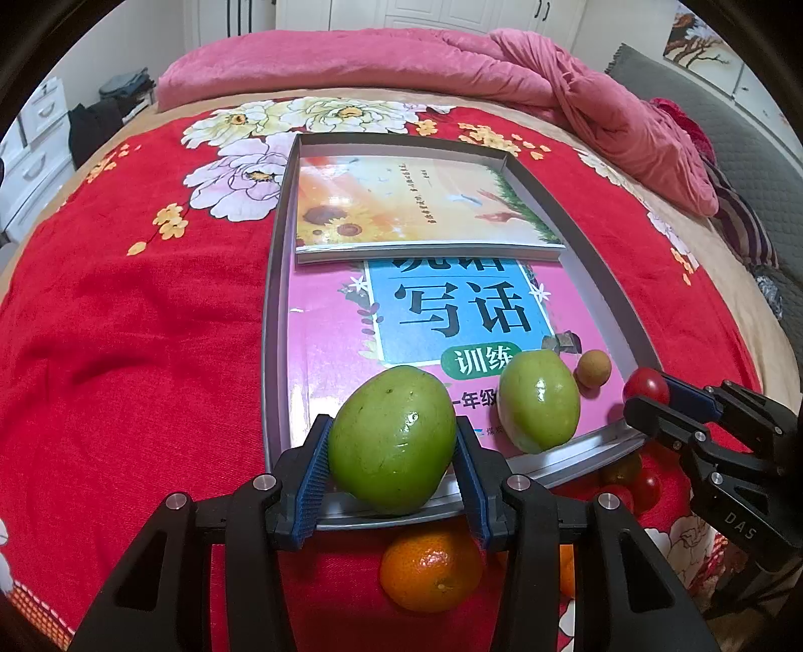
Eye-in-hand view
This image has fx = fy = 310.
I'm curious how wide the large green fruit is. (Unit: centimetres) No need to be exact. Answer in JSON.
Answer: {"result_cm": 4}
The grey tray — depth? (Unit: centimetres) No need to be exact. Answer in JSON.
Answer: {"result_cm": 14}
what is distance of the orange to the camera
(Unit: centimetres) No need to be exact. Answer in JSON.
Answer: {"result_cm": 9}
